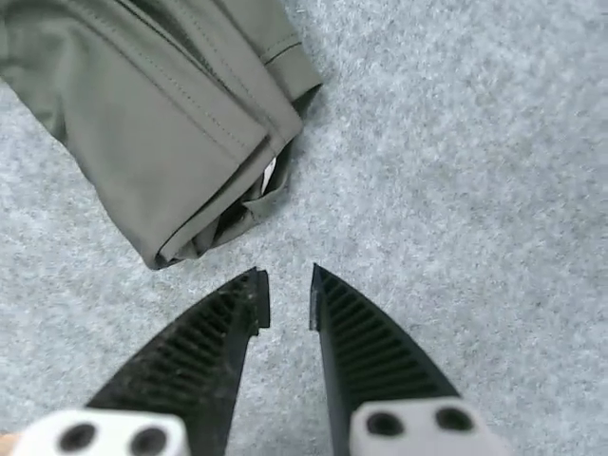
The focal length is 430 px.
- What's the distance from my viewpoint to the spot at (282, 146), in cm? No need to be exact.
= 21
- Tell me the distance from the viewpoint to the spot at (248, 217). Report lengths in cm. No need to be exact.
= 23
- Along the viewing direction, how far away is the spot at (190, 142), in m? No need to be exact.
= 0.21
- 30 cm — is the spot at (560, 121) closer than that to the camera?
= yes
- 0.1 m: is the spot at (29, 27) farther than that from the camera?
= yes
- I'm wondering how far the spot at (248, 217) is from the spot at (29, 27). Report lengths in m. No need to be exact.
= 0.13
